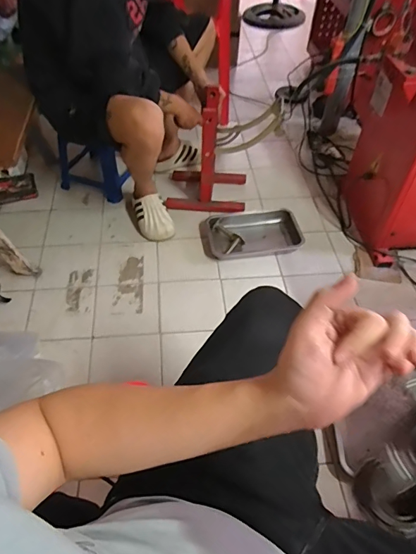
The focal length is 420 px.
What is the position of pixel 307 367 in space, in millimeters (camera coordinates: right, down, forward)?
(68, 64, 298)

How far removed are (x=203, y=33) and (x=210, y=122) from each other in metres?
0.355

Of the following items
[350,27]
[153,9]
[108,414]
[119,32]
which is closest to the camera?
[108,414]

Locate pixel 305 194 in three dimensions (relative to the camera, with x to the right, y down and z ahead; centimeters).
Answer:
(35.1, -29.8, 161.9)

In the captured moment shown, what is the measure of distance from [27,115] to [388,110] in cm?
101.8

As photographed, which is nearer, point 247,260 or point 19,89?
point 19,89

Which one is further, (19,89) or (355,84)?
(355,84)

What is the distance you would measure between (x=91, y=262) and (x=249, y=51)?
1625 millimetres

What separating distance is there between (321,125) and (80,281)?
3.935ft

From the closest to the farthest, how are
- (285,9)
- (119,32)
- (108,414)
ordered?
(108,414), (119,32), (285,9)

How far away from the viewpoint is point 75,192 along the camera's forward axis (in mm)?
1569

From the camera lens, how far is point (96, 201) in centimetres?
154.6

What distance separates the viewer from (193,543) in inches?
12.69

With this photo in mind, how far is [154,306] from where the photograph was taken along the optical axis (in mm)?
1259

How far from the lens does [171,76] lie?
1.434 m

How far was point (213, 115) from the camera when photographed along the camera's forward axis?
1312 millimetres

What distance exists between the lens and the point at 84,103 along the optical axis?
1202mm

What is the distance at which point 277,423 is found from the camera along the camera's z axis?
32.5 cm

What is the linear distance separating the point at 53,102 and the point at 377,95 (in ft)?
3.163

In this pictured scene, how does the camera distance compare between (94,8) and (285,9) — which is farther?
(285,9)

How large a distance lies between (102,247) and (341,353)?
1183mm

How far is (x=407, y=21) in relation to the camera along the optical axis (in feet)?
5.317

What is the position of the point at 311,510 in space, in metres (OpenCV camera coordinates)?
(0.109, 0.252, 0.448)
